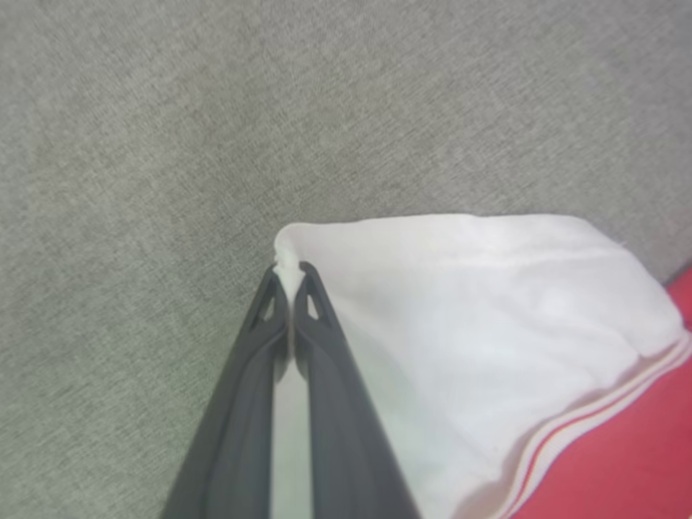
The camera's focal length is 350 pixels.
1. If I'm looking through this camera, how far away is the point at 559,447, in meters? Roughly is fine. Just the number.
0.13
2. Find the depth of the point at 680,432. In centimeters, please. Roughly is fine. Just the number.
14
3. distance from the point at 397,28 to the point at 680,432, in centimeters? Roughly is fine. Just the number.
18
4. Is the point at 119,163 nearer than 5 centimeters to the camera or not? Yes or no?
No.
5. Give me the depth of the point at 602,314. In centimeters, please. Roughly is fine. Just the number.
13
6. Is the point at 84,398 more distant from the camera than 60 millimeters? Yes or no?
Yes.
